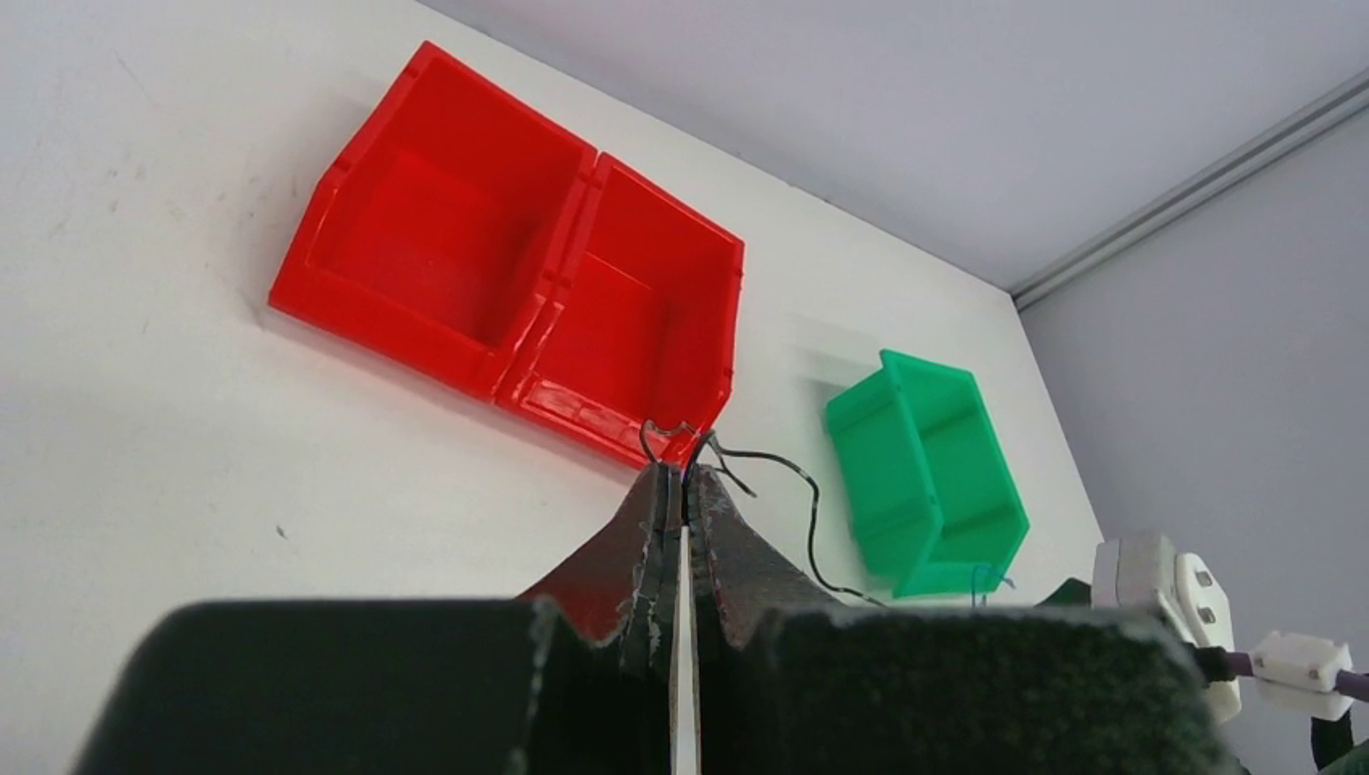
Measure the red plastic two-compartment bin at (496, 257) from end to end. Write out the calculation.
Physical size ≈ 23.8 cm
Opposite edges: (333, 166), (734, 349)
Apparent size = sqrt((734 - 333)^2 + (349 - 166)^2) = 441 px
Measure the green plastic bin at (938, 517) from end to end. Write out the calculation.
Physical size ≈ 18.3 cm
Opposite edges: (882, 368), (964, 591)
Apparent size = sqrt((964 - 882)^2 + (591 - 368)^2) = 238 px
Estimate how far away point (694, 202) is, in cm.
62.6
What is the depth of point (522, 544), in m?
0.383
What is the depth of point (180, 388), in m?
0.321
